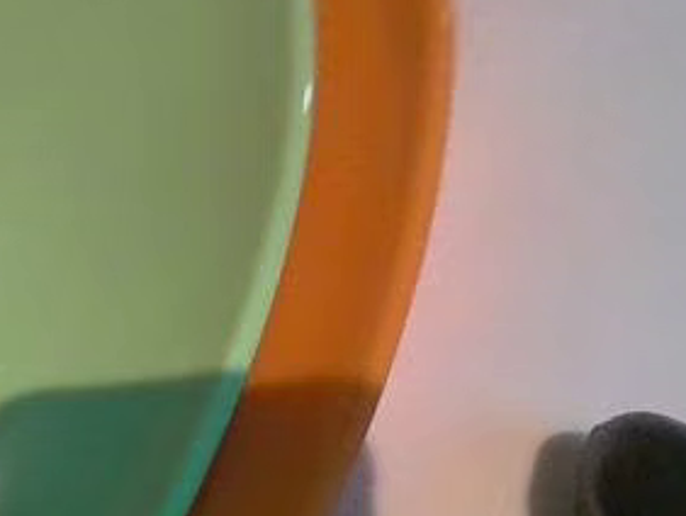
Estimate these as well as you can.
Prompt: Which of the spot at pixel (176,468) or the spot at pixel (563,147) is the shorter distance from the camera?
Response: the spot at pixel (176,468)

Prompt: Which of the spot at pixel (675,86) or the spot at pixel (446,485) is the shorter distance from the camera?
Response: the spot at pixel (446,485)

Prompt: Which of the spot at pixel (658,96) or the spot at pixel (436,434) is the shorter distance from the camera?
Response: the spot at pixel (436,434)

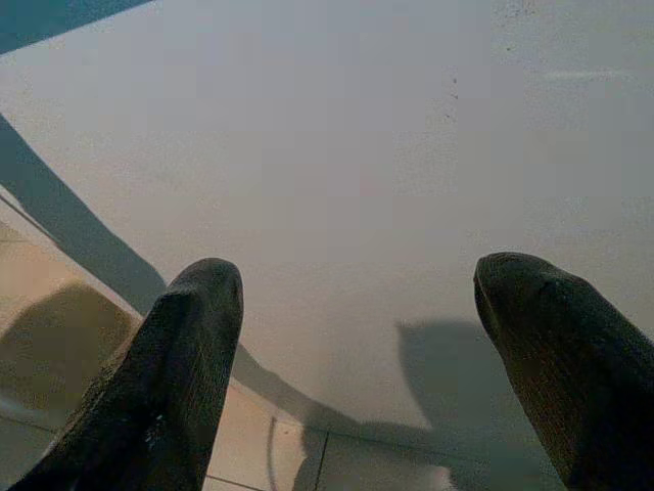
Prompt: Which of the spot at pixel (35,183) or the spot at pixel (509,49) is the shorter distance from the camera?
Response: the spot at pixel (509,49)

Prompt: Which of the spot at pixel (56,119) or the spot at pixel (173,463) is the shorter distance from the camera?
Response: the spot at pixel (173,463)

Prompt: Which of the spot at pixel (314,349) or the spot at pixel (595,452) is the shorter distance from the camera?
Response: the spot at pixel (595,452)

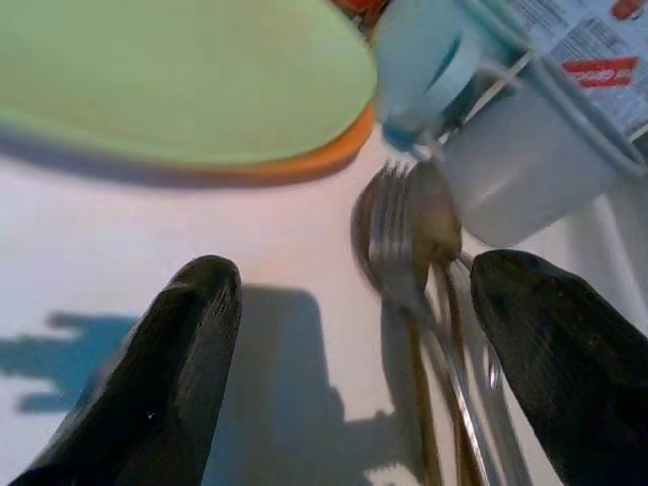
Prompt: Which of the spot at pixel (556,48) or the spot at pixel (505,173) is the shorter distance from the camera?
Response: the spot at pixel (505,173)

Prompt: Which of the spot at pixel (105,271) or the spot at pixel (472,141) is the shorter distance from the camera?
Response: the spot at pixel (105,271)

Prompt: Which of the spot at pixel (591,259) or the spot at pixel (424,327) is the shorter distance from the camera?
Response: the spot at pixel (424,327)

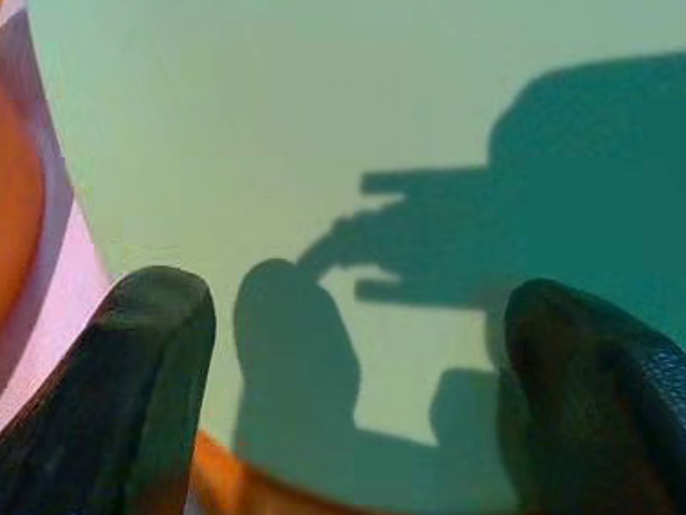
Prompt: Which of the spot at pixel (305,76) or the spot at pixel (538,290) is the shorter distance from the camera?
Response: the spot at pixel (538,290)

